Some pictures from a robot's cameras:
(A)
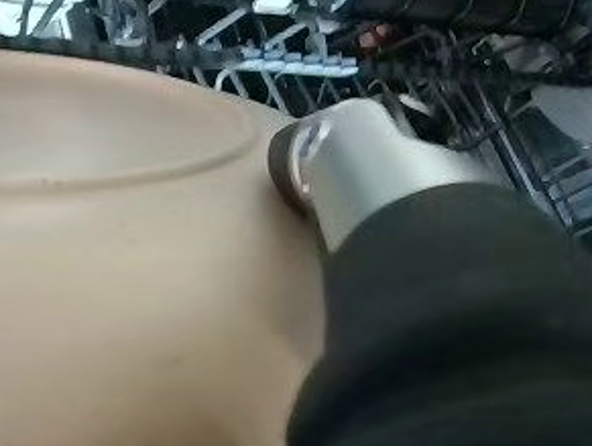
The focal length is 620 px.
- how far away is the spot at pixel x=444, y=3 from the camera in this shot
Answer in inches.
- 12.6 in.
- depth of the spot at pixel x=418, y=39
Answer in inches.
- 12.0 in.
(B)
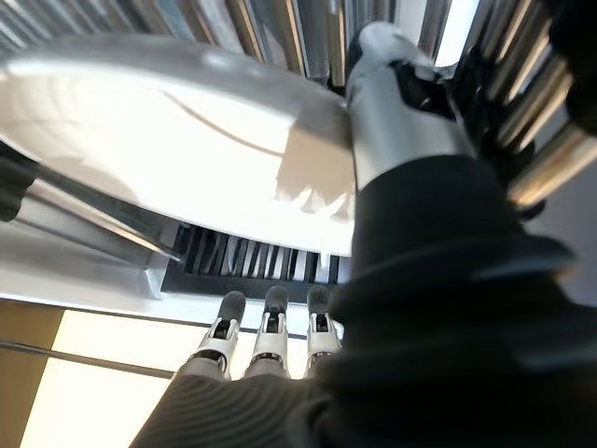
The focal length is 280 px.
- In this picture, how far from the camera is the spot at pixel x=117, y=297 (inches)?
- 9.5 in.
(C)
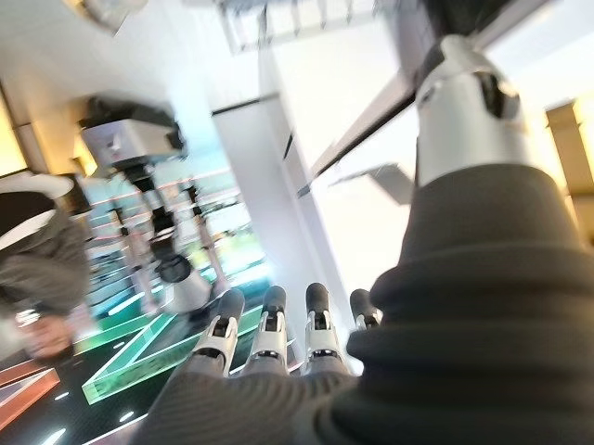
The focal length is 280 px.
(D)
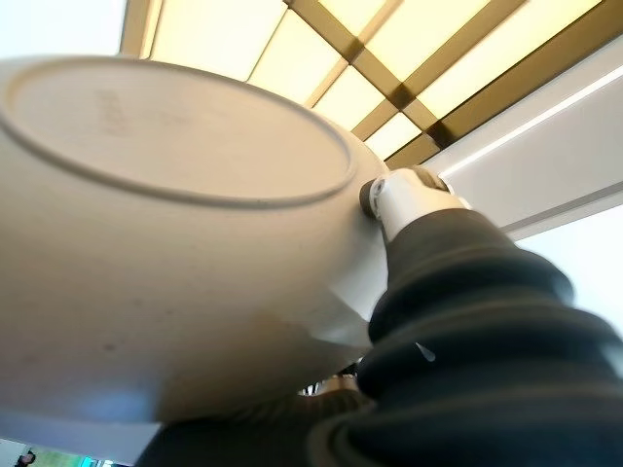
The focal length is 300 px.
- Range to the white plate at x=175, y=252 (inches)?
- 2.6 in.
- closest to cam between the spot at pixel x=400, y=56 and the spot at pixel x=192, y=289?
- The spot at pixel x=192, y=289.
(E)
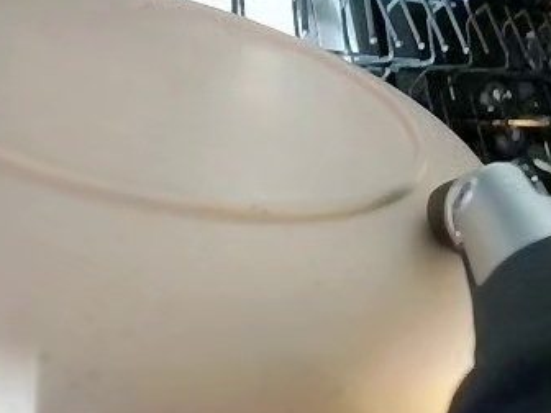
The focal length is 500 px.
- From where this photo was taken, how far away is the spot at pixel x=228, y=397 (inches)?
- 2.9 in.
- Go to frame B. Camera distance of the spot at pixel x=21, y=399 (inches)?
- 14.2 in.
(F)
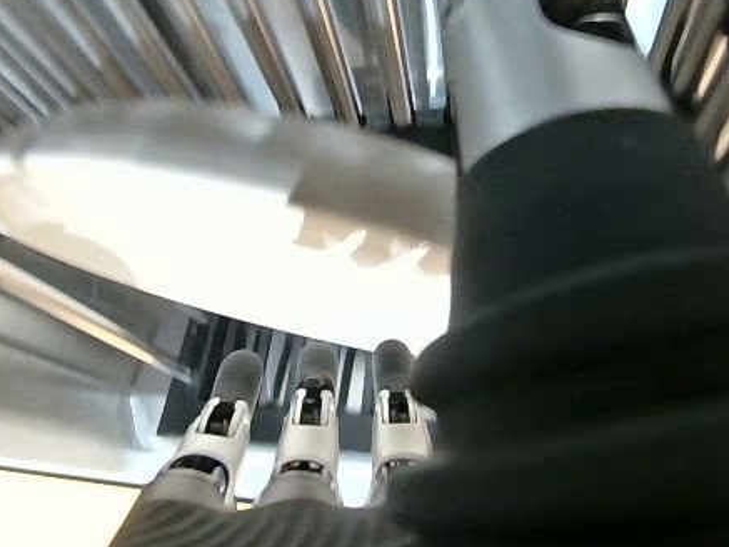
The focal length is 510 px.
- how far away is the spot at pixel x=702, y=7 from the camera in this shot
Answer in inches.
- 3.6 in.
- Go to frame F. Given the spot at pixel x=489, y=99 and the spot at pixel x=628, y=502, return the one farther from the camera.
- The spot at pixel x=489, y=99.
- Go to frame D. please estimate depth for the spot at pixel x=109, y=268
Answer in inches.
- 2.4 in.
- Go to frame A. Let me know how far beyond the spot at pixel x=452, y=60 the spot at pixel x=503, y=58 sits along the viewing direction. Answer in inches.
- 1.9 in.
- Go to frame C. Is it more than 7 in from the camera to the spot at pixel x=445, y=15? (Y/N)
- Y.
